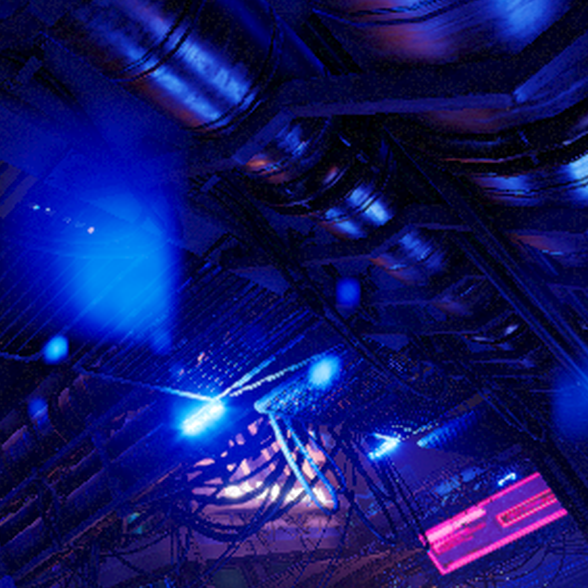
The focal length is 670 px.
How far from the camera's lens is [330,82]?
3.79 meters

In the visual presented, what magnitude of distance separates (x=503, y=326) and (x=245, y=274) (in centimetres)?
367

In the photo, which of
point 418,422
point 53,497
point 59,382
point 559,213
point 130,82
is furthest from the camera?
point 59,382

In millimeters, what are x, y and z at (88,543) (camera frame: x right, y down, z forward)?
(-5723, 6965, 17302)

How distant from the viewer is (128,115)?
481cm

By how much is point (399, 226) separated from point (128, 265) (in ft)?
8.42

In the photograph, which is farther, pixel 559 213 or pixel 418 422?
pixel 418 422

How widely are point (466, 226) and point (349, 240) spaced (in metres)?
0.91

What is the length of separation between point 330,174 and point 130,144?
1525 millimetres

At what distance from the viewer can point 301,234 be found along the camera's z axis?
6.97 meters

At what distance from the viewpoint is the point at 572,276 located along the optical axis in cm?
639

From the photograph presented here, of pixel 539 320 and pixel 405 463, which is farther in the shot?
pixel 405 463

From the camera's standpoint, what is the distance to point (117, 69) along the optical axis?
346 cm

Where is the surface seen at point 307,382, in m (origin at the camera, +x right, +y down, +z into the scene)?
(0.14, 1.46, 10.82)

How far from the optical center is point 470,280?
7.39m

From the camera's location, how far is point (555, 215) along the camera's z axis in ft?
16.6

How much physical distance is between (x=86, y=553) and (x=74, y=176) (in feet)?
52.9

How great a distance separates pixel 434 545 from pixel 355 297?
39.5 metres

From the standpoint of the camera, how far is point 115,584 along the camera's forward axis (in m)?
24.7

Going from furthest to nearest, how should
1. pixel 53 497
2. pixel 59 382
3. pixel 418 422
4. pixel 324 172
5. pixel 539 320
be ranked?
1. pixel 59 382
2. pixel 53 497
3. pixel 418 422
4. pixel 539 320
5. pixel 324 172

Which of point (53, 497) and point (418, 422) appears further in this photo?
point (53, 497)

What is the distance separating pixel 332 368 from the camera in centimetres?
1085

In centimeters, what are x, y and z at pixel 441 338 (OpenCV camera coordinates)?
(203, 71, 1026)
